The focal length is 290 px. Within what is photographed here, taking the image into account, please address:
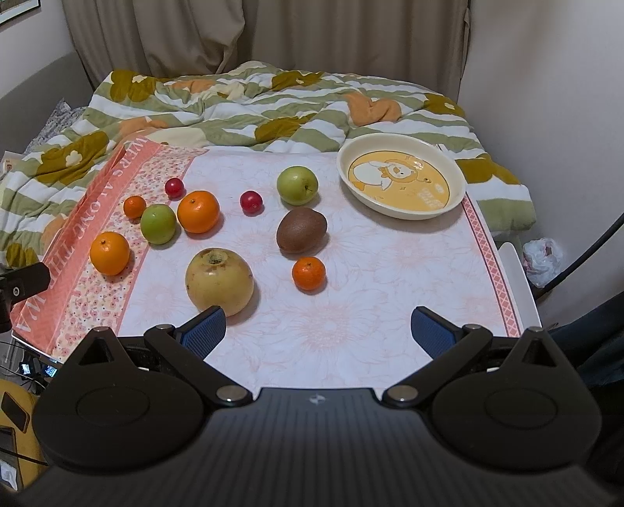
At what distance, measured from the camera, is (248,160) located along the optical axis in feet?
1.551

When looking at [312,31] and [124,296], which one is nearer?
[124,296]

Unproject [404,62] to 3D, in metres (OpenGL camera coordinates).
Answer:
(0.476, 0.952, -1.307)

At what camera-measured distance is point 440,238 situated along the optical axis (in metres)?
0.370

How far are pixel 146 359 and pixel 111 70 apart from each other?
73.37 inches

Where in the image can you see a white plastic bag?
(544, 261)

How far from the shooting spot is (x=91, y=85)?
46.17 inches

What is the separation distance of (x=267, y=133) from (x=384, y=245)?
24.77 inches

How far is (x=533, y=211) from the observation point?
564 millimetres

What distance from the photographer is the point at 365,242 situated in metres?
0.365

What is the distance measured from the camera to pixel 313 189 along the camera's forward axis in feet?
1.266

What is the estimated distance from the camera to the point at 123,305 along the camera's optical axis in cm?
29.4

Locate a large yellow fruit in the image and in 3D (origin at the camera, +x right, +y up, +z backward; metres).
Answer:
[219,281], at (-0.090, -0.039, -0.260)

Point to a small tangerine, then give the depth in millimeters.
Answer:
(309,273), 304 millimeters

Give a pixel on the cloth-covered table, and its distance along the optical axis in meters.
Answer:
[351,312], 0.303 meters

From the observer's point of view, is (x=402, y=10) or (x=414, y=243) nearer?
(x=414, y=243)

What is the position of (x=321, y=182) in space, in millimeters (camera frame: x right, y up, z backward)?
(9, 87, -436)

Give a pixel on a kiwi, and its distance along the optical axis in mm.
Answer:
(301, 234), 331 mm

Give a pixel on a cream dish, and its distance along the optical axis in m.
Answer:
(401,175), 0.446 m

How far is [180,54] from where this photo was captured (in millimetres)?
1142

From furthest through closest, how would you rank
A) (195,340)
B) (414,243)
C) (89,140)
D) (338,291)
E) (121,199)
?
1. (89,140)
2. (121,199)
3. (414,243)
4. (338,291)
5. (195,340)

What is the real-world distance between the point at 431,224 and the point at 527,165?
29.37 inches

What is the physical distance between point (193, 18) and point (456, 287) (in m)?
1.520
